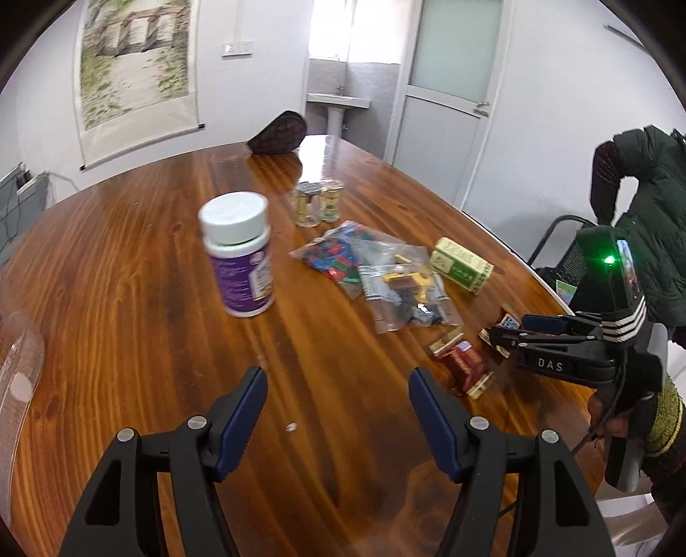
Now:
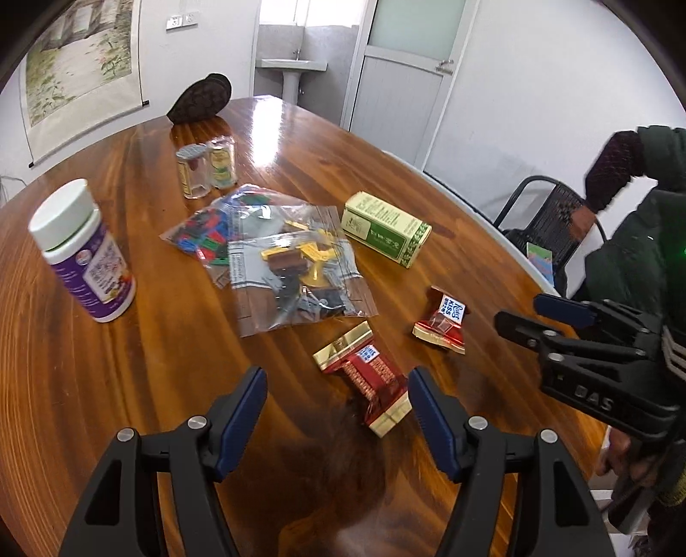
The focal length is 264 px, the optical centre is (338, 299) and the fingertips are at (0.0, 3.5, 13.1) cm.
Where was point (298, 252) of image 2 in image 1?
[409, 278]
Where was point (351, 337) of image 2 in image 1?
[451, 336]
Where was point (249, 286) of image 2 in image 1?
[380, 299]
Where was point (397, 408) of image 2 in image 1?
[482, 382]
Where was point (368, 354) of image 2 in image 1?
[465, 346]
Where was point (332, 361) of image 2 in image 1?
[442, 350]
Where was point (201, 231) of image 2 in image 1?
[328, 255]
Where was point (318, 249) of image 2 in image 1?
[421, 277]
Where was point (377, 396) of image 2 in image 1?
[472, 372]
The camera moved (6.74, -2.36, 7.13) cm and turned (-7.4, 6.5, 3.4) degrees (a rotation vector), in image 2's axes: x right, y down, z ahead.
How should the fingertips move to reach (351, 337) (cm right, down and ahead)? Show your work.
Match in image 1: (451, 336)
Lens distortion: too large to triangulate
Depth by eye ≈ 15.4 cm
Right of the camera = (x - centre x) × depth / focal length = (351 - 338) × 15.4 / 264 = 0.8 cm
Down from the camera = (y - centre y) × depth / focal length = (337 - 299) × 15.4 / 264 = 2.2 cm
Offset = (right, down, depth) - fingertips = (0.8, 2.2, 15.4) - (0.0, 3.5, 13.1) = (0.8, -1.3, 2.3) cm
If I closed now, would that point be between the fingertips? no
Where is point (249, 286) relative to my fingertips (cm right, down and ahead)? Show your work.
Match in image 1: (380, 299)
Lens distortion: small
Corrected for the turn = (380, 299) rotated by (7.4, -6.5, -3.4) degrees = (349, 263)
Disparity in x = 349 - 249 = 100 px
Pixels from centre = 349 - 338 = 11 px
Depth = (focal length × move right - pixels from centre × move ahead) / disparity = (264 × 6.74 - 11 × 7.13) / 100 = (1779.36 - 78.43) / 100 = 1700.93 / 100 = 17.0 cm
Right of the camera ≈ -6.0 cm
Down from the camera ≈ -0.9 cm
Offset = (right, down, depth) - fingertips = (-6.0, -0.9, 17.0) - (0.0, 3.5, 13.1) = (-6.0, -4.4, 3.9) cm
If I closed now, would that point be between the fingertips? no
